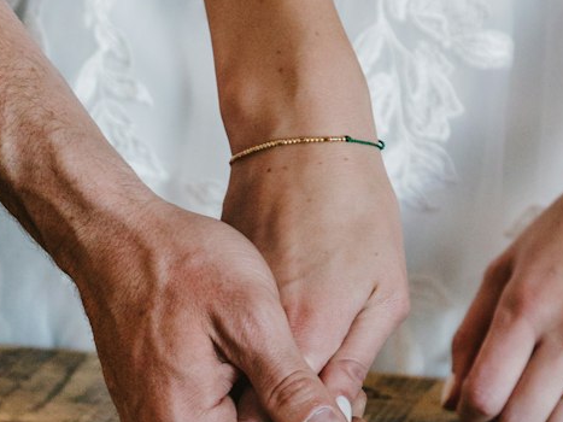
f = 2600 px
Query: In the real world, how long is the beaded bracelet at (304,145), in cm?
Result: Maybe 6.8 cm.
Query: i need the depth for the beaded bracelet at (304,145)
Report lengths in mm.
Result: It's about 1144 mm away.
